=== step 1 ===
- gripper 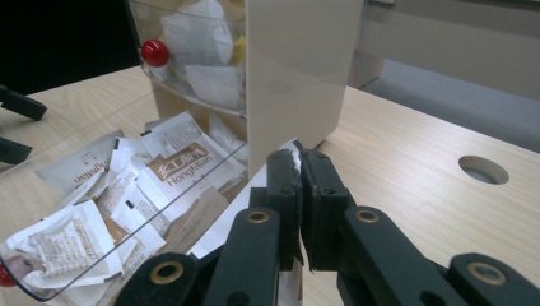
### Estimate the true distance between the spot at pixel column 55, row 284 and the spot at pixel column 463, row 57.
approx. 144.9 centimetres

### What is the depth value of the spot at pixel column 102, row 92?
approx. 42.4 centimetres

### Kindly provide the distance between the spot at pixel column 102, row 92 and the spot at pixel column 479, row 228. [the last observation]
approx. 50.6 centimetres

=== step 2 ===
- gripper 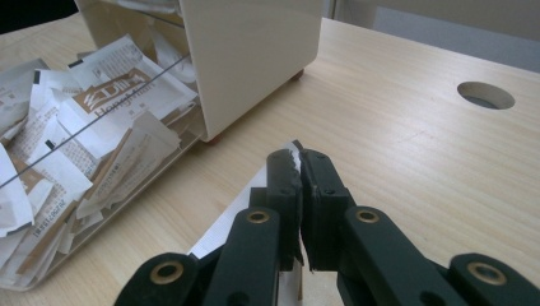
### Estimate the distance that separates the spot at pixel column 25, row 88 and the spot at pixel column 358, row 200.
approx. 24.1 centimetres

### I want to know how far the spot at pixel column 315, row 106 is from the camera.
approx. 25.7 centimetres

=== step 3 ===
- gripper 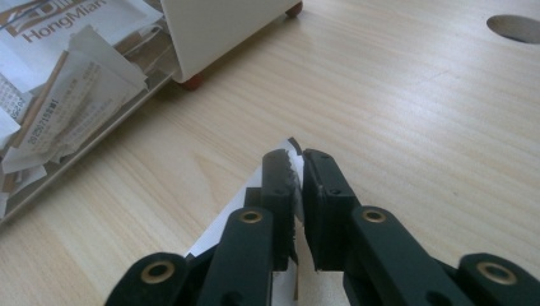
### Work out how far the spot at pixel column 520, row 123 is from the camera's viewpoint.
approx. 15.9 centimetres

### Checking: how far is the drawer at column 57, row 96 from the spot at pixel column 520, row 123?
approx. 23.5 centimetres

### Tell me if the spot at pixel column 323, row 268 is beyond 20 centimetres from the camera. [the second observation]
no

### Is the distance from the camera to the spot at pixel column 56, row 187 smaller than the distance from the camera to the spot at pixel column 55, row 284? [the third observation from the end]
no

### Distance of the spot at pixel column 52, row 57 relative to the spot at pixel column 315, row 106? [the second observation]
approx. 31.8 centimetres

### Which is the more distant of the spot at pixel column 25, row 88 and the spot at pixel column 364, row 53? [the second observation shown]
the spot at pixel column 364, row 53

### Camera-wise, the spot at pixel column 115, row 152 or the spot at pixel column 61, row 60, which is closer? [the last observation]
the spot at pixel column 61, row 60

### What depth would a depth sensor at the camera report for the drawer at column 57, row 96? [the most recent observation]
approx. 11.1 centimetres

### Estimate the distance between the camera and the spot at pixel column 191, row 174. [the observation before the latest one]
approx. 20.0 centimetres

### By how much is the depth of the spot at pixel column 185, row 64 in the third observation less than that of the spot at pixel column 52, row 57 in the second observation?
17.6 centimetres

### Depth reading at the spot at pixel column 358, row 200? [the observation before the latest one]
approx. 18.3 centimetres

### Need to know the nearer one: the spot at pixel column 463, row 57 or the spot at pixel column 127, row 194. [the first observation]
the spot at pixel column 127, row 194

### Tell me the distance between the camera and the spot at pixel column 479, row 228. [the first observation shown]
approx. 24.6 centimetres

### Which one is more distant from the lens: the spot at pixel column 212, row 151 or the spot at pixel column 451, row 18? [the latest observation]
the spot at pixel column 451, row 18

